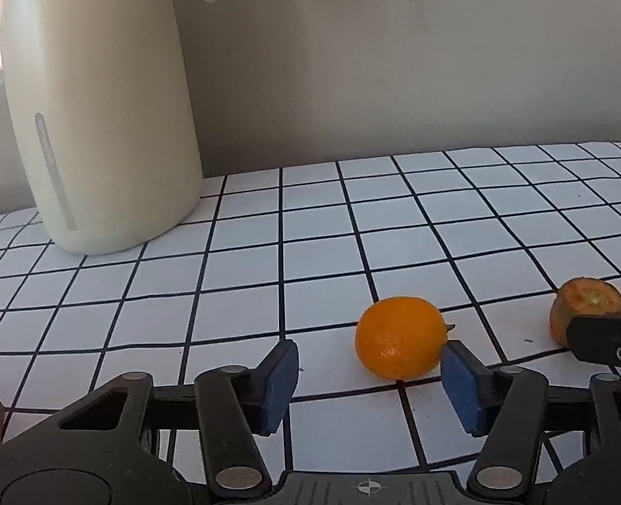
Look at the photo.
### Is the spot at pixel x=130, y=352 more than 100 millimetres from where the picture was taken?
yes

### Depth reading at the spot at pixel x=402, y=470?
140 millimetres

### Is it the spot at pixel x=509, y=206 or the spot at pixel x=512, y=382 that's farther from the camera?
the spot at pixel x=509, y=206

